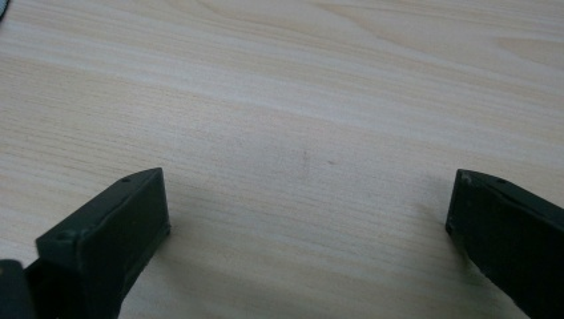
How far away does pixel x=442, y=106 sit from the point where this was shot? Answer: 12 cm
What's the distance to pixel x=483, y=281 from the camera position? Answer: 9 cm
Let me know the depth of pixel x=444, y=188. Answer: 10 cm
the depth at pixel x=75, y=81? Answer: 12 cm
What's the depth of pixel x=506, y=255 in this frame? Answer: 7 cm
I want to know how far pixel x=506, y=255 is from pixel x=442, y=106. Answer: 7 cm
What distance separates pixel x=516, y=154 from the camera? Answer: 11 cm
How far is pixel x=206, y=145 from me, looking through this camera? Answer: 11 cm
